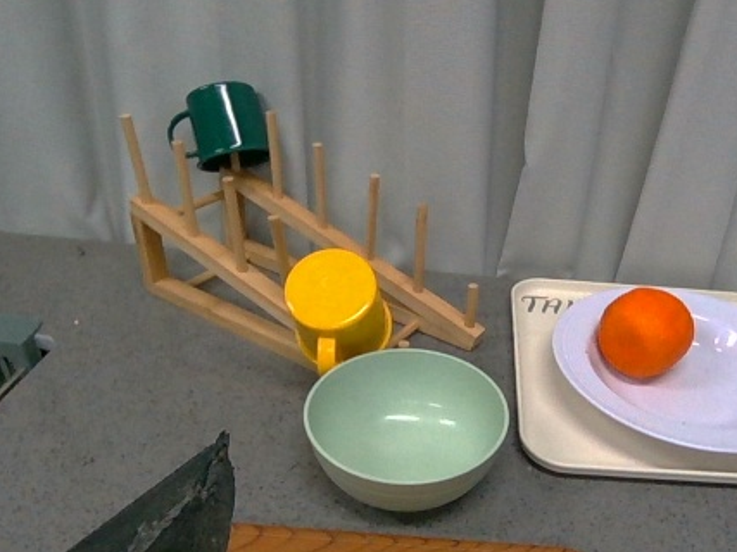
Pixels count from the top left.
Can you tell me whether the yellow cup seen at column 335, row 306 or the pale-green bowl seen at column 404, row 425 is smaller in real life? Format: JSON -> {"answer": "yellow cup"}
In the image, should the yellow cup seen at column 335, row 306 move up or down to reach the pale-green bowl seen at column 404, row 425? Format: JSON -> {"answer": "down"}
